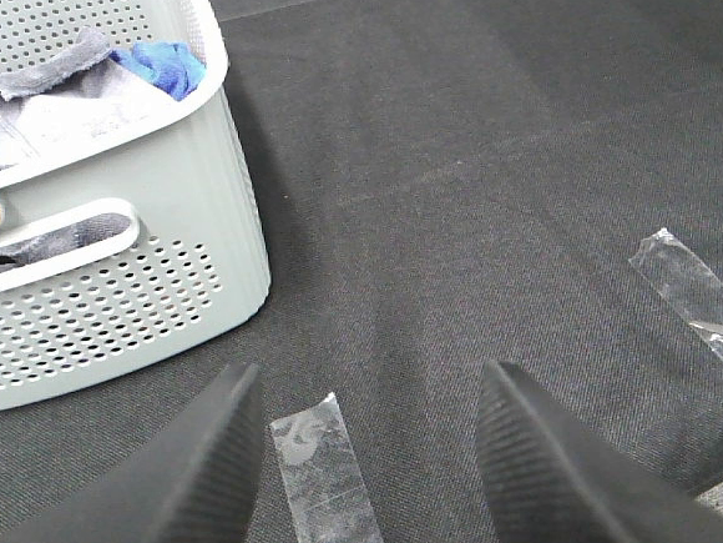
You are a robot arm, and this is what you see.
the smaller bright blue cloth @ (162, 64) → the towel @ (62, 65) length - 73 millimeters
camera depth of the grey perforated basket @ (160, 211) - 330 millimeters
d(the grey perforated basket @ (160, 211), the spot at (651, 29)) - 547 millimeters
